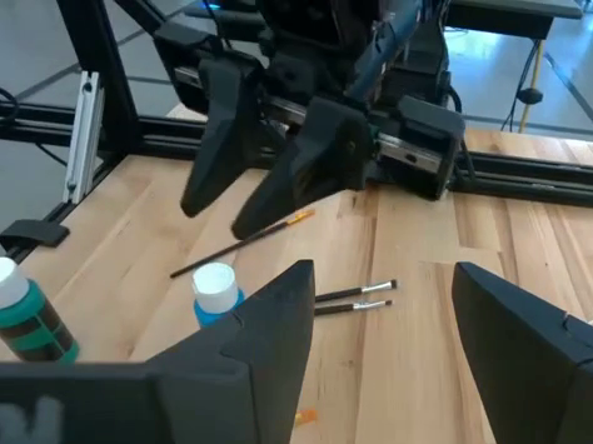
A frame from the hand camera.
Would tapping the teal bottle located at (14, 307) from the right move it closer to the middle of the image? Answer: no
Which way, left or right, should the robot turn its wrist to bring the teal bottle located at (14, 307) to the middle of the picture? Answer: left
